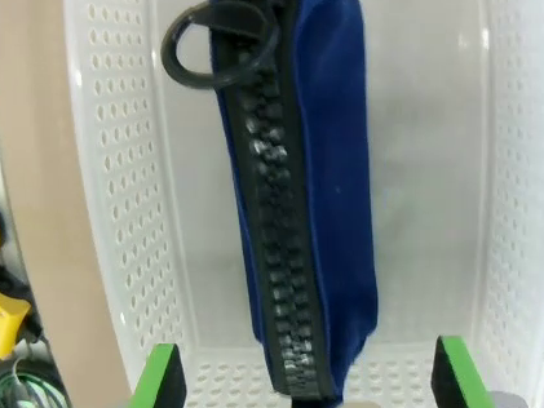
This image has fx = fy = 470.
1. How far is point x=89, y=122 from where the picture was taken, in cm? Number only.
19.6
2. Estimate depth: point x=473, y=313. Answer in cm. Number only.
27.3
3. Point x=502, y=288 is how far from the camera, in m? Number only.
0.241
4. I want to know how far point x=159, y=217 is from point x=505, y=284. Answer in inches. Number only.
7.8
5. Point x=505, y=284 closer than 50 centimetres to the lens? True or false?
True
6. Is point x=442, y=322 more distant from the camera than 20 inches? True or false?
False
